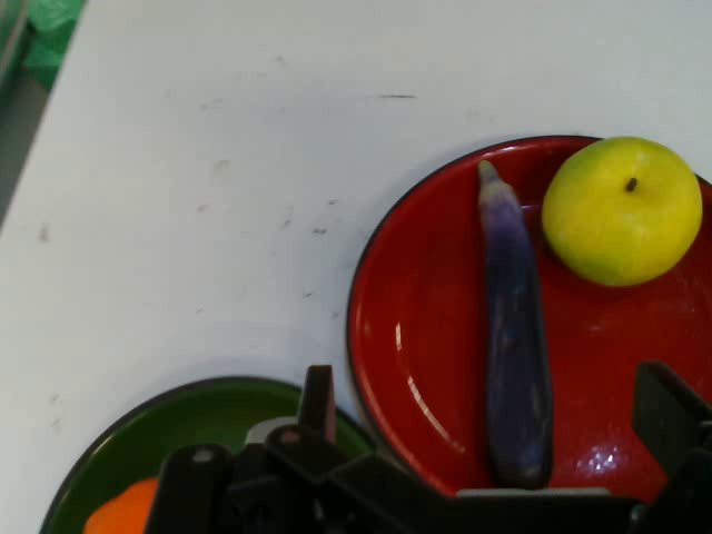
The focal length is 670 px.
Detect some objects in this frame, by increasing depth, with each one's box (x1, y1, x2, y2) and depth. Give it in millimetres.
yellow green apple: [542, 137, 702, 286]; 363 mm
purple eggplant: [478, 161, 553, 488]; 365 mm
green plate: [40, 377, 373, 534]; 416 mm
red plate: [347, 136, 712, 501]; 430 mm

